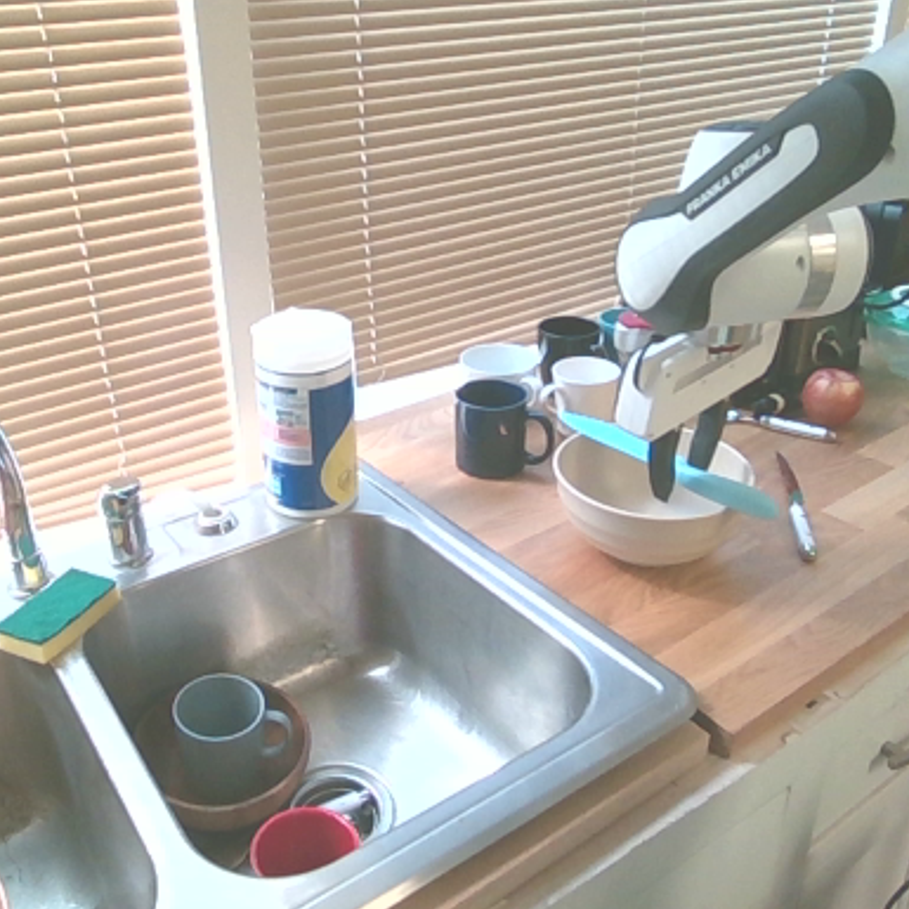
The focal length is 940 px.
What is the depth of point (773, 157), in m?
0.55
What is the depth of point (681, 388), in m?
0.81
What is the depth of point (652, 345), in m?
0.77
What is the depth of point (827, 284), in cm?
66.4
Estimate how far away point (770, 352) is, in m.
0.89
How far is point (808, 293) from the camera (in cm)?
66.7
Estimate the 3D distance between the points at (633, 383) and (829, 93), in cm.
31.4
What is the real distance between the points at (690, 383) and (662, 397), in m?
0.04
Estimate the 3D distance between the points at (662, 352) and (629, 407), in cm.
5.3
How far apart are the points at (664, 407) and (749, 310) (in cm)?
14.9
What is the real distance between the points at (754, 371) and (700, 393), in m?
0.09
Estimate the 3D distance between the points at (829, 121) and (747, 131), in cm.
21.6
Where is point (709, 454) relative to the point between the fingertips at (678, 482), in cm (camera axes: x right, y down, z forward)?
3.0, -2.7, 0.0
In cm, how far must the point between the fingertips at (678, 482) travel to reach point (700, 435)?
5.0
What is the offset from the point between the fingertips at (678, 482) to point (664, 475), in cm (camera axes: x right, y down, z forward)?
-3.0, -1.2, -4.8
